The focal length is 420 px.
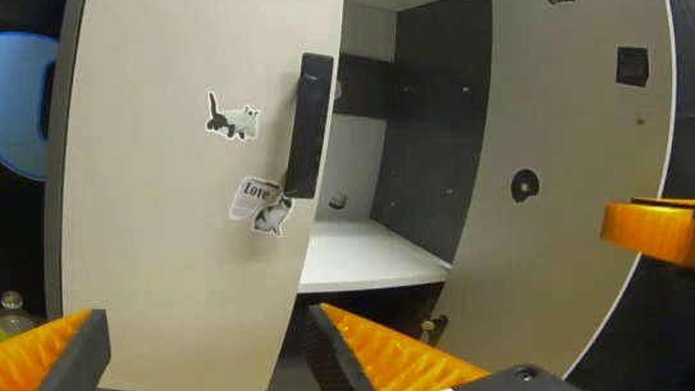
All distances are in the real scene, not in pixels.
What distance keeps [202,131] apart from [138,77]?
0.271 ft

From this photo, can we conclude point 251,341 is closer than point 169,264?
No

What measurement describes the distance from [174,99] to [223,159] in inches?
3.15

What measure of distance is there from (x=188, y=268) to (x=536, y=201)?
0.39 m

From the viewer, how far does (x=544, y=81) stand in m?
0.42

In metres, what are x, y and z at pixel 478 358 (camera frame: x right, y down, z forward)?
(0.190, 0.243, 0.489)

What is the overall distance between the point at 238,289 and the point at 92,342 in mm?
317

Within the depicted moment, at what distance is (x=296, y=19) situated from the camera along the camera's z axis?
360 millimetres

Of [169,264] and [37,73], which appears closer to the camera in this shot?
[169,264]

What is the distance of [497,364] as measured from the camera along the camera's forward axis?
45.3cm

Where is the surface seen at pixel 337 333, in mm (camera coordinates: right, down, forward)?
(0, 55, 140)

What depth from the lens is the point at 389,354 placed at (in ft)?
0.41

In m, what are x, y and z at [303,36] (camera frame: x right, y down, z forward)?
(-0.036, -0.173, 0.369)

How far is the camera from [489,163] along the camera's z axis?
1.699 feet

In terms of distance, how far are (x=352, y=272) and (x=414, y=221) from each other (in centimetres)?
20.0

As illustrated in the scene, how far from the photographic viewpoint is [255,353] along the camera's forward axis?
47.7 centimetres

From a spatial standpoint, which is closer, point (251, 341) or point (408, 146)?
point (251, 341)

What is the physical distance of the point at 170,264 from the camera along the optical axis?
1.275 feet

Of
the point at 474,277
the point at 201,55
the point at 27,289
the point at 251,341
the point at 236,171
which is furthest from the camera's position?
the point at 27,289

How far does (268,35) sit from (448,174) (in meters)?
0.38

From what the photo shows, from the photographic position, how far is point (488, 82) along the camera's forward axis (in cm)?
51.6

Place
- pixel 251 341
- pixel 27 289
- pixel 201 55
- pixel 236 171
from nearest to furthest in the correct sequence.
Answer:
pixel 201 55 < pixel 236 171 < pixel 251 341 < pixel 27 289

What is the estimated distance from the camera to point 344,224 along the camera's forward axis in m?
0.76
